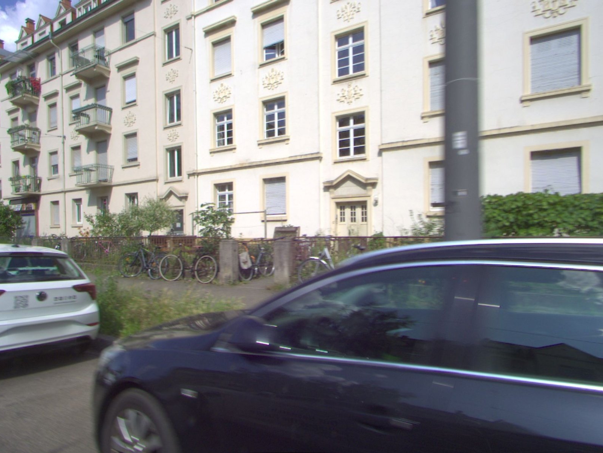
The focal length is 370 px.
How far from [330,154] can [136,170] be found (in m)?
12.0

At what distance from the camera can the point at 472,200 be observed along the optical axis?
10.8ft

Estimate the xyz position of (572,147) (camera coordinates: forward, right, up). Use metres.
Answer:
(10.66, 7.56, 2.11)

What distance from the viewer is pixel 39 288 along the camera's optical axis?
13.5 feet

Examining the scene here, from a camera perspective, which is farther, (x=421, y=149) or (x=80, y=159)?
(x=80, y=159)

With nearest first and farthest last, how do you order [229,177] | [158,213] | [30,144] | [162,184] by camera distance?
[158,213] → [229,177] → [162,184] → [30,144]

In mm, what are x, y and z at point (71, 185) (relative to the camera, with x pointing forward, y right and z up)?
(23832, -15107, 2582)

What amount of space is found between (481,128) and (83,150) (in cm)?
2536

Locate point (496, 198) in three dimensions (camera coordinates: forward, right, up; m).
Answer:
(9.98, 5.13, 0.70)

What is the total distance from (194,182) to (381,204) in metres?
9.55

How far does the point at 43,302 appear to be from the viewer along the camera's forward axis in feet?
13.5

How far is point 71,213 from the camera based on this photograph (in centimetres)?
2384

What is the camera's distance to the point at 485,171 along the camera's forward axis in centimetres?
334

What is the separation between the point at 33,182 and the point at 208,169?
17973 millimetres

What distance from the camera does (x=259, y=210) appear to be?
53.0 ft

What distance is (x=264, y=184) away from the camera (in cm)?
1613

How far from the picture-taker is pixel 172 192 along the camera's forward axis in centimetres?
1900

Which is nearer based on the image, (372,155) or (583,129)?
(583,129)

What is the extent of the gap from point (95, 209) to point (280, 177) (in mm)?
13704

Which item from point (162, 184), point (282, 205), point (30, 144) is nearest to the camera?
point (282, 205)

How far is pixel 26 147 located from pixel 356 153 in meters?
24.0

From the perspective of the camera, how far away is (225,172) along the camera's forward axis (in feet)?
56.1

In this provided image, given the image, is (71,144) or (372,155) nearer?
(372,155)
